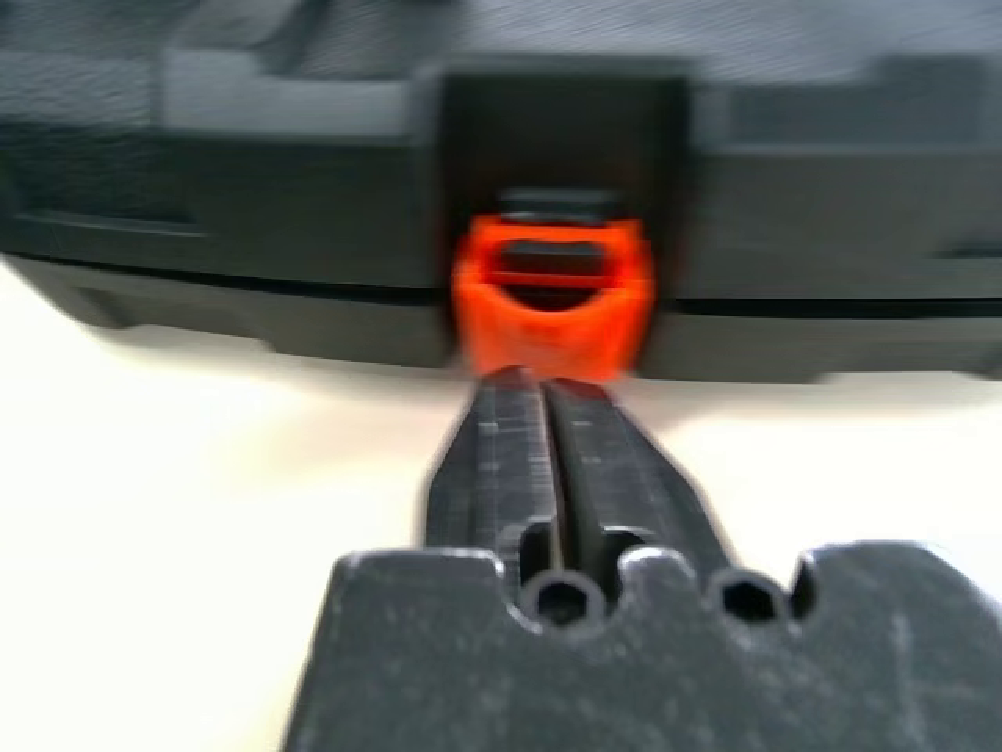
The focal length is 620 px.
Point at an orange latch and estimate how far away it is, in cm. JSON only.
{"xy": [586, 340], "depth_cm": 9.3}
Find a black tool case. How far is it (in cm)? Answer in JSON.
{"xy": [270, 171], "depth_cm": 8.6}
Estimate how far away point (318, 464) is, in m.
0.121
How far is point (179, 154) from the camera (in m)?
0.086
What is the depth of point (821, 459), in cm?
11.0
